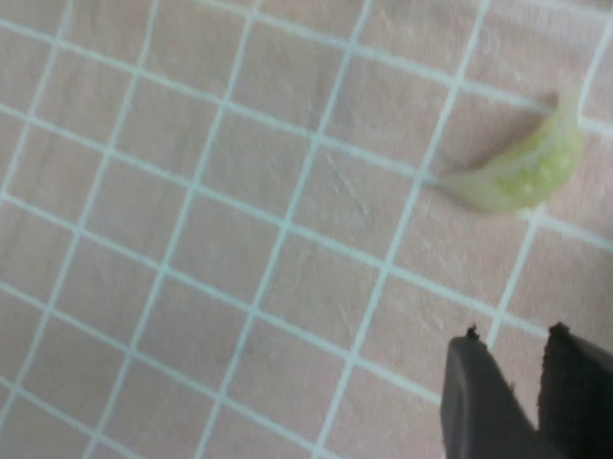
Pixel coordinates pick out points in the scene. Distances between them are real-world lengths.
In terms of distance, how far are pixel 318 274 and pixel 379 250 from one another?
0.029 metres

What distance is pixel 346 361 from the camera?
254 mm

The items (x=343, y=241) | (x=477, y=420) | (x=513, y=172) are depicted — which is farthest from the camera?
(x=343, y=241)

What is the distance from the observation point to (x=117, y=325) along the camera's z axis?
0.278 meters

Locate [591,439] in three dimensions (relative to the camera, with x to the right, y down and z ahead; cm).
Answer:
(4.3, 3.2, 8.9)

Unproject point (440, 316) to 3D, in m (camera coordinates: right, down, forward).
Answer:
(0.057, 0.037, 0.248)

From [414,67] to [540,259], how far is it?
0.099 meters

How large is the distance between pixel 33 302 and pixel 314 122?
167 millimetres

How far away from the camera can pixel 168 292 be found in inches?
10.81

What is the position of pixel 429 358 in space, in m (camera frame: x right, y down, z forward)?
(0.052, 0.055, 0.247)

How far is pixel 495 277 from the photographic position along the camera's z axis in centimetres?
24.5

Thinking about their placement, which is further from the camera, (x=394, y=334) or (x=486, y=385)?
(x=394, y=334)

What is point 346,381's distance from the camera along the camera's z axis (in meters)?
0.253

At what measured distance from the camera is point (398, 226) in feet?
0.839

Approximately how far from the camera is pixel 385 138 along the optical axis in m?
0.261

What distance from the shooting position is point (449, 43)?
10.24 inches

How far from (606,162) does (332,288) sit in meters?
0.123

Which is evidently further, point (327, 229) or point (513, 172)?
point (327, 229)

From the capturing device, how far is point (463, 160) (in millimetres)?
253

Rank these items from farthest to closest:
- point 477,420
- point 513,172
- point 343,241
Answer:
point 343,241, point 513,172, point 477,420

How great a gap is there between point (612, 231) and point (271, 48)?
0.550 feet

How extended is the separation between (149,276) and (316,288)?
0.082 metres
